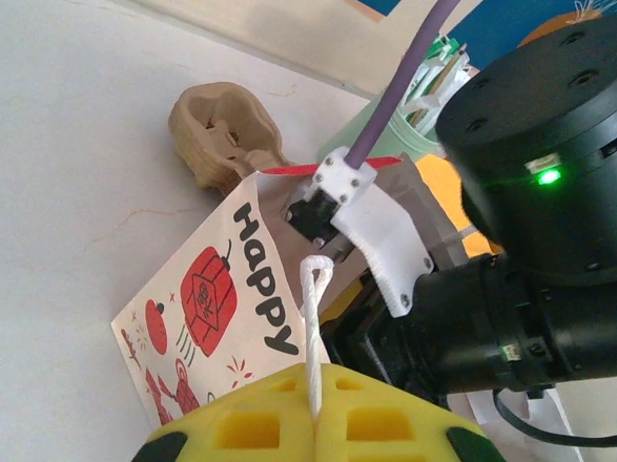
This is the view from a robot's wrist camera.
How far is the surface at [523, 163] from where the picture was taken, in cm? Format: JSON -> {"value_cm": 10.7}
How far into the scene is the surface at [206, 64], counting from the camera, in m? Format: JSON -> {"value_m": 0.564}
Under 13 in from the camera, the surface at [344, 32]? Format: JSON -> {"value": false}
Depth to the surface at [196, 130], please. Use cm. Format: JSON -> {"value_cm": 40.3}
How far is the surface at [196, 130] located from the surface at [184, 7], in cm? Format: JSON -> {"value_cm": 29.1}
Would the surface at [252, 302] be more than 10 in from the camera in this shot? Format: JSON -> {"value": false}
